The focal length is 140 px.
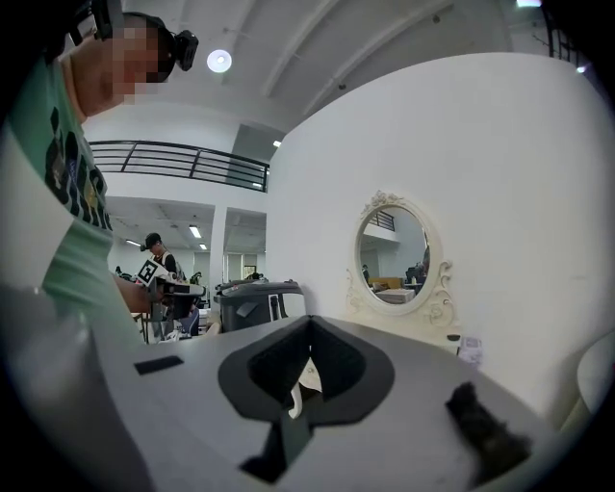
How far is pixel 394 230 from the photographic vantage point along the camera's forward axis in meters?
0.77

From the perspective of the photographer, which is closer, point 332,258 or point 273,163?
point 332,258

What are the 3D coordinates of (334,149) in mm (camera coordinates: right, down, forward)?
(251, -907, 1208)

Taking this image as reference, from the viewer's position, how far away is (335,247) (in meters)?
1.12

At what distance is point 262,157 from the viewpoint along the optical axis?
3.95 metres

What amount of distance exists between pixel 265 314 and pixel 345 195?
1.07 metres

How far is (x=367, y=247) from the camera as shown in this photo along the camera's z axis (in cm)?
91.4

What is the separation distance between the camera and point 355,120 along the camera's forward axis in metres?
0.99

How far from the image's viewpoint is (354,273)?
941 mm

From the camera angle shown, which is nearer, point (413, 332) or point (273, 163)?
point (413, 332)

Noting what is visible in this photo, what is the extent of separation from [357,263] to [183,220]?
4376mm

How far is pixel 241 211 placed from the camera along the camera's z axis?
9.029 ft

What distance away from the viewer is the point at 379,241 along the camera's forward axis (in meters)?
0.84

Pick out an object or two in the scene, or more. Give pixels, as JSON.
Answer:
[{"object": "mirror", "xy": [397, 258]}]

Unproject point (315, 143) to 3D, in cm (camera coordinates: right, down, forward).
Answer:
(8.7, -121.0, 151.2)

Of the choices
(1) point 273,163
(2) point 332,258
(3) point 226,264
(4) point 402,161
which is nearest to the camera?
(4) point 402,161

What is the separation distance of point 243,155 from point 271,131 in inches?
44.87

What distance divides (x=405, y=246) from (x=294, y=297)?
89.2 centimetres
